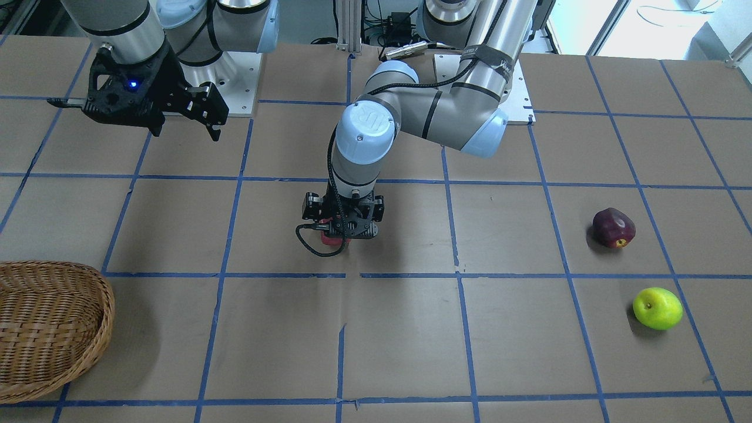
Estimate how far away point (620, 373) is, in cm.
77.9
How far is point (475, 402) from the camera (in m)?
0.744
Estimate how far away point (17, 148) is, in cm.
97.2
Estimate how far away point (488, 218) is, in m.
0.939
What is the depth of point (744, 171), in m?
1.038
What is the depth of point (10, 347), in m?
0.734
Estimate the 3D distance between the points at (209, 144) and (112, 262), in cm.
34.2
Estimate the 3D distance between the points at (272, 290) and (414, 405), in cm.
35.1
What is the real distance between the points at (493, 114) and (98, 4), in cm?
48.0
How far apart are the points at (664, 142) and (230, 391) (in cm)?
119.1
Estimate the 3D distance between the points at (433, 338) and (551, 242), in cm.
34.9
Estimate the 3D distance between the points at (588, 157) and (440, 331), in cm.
60.2
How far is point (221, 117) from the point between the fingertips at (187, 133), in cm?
9.3
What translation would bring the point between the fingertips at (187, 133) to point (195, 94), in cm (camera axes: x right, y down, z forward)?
5.2, -3.4, -8.8
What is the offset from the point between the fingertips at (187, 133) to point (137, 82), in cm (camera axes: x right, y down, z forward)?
1.5, -2.9, -15.6
